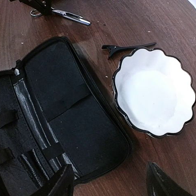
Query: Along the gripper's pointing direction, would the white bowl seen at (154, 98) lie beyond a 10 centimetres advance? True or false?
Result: True
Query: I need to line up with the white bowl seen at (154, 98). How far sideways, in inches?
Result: 3.0 to the right
